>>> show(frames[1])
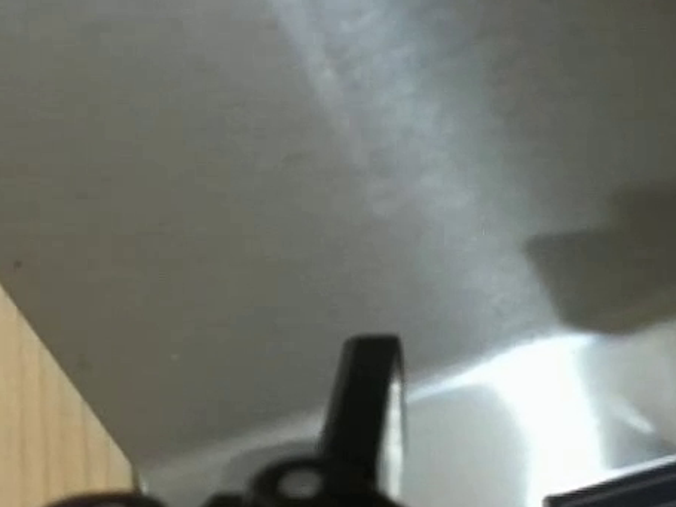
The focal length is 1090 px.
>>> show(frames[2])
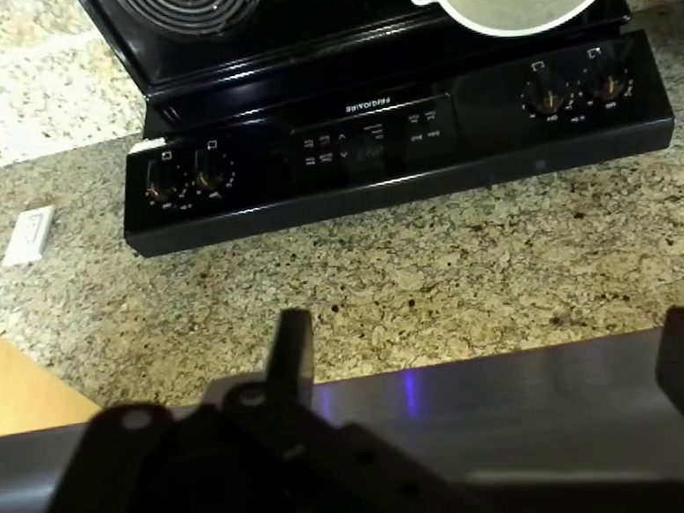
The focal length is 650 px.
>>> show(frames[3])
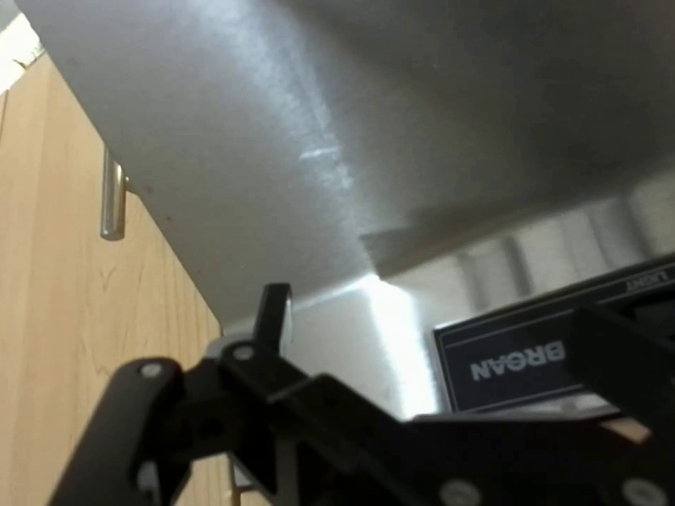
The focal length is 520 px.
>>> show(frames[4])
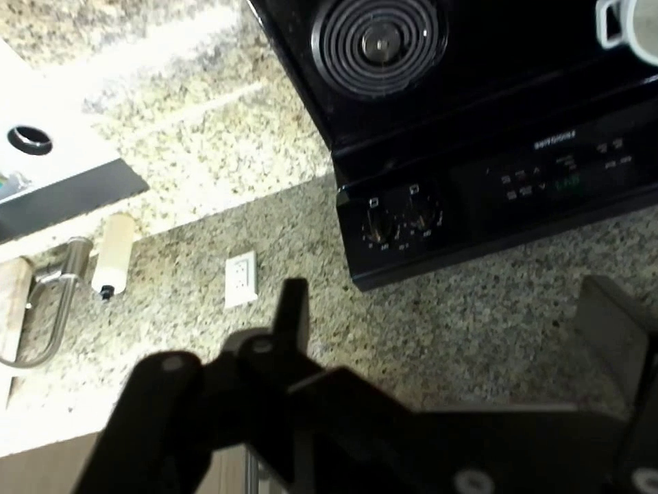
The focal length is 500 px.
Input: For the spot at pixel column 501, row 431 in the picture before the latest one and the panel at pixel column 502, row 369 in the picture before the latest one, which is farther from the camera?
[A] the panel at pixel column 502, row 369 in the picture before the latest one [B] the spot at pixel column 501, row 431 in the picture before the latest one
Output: A
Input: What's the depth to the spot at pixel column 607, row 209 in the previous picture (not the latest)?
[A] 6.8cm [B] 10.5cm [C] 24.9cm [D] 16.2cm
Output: D
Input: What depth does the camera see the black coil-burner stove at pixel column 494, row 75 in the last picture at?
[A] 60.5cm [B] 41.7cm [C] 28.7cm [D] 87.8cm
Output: D
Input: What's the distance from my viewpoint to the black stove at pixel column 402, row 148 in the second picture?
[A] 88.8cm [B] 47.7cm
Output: A
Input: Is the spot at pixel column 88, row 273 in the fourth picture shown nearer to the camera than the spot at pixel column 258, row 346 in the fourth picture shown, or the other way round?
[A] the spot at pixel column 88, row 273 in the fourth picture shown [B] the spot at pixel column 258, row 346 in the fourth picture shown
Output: B
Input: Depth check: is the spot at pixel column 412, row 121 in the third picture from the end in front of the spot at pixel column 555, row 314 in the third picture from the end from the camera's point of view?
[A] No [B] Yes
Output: A
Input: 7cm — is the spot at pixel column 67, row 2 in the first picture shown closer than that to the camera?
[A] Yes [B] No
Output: B
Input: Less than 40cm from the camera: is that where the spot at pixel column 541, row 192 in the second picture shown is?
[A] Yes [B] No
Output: B
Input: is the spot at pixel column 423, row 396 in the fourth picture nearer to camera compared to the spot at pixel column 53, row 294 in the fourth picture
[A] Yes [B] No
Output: A
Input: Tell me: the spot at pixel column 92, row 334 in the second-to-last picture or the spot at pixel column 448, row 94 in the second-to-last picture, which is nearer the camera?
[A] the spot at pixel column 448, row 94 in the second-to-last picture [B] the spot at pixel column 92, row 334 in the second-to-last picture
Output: A
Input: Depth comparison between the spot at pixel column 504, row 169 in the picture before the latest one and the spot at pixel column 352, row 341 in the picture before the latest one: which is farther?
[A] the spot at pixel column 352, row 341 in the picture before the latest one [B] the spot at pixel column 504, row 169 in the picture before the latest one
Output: A
